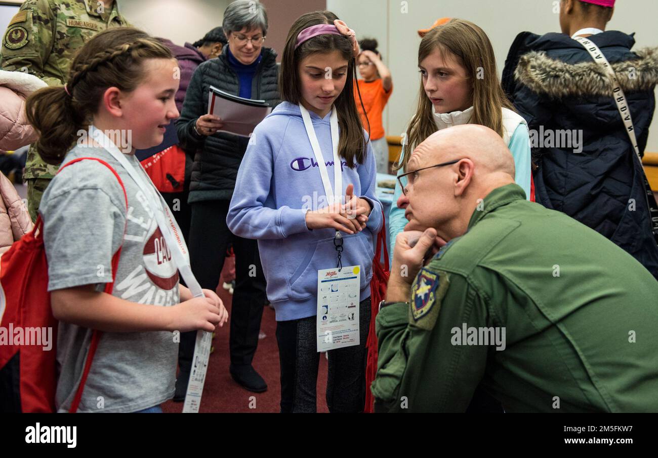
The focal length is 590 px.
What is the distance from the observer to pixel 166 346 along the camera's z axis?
4.93 feet

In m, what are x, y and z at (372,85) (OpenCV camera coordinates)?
(0.42, -1.40, 5.83)

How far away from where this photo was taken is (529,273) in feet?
3.97

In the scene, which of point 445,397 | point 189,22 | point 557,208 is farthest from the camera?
point 189,22

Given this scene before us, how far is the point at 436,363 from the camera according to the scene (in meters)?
1.25

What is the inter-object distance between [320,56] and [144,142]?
78 cm

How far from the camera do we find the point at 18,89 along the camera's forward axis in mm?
1950

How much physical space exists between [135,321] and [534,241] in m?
0.90

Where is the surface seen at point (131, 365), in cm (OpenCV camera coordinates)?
(-47, 32, 142)

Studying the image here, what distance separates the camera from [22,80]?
1.93 m

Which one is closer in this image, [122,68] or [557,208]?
[122,68]

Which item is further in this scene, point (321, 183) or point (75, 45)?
point (75, 45)

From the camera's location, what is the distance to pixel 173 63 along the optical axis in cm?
152

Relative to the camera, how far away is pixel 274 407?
3074 millimetres

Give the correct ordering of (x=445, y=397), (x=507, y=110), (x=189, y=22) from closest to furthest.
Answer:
(x=445, y=397)
(x=507, y=110)
(x=189, y=22)

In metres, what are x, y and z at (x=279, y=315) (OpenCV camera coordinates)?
(-0.17, 0.30, 2.05)

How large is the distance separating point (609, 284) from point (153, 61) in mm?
1167

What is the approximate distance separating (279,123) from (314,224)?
0.41 meters

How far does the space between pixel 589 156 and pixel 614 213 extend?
28cm

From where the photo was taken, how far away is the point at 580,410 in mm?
1210

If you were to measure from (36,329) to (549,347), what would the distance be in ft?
3.68

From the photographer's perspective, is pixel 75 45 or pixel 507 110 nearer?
pixel 507 110

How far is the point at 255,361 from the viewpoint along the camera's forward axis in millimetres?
3766
